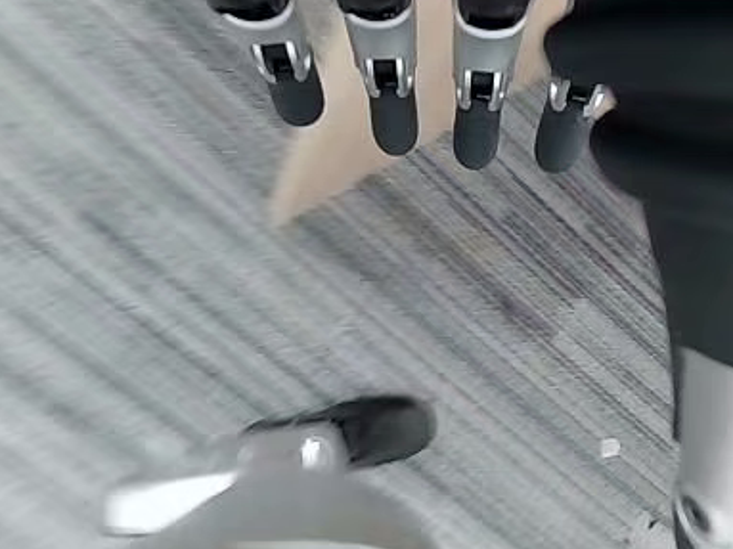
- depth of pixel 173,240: 580 millimetres
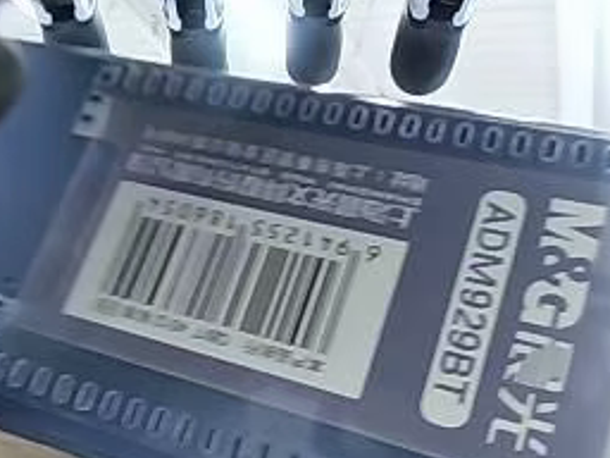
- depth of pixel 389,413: 108 millimetres
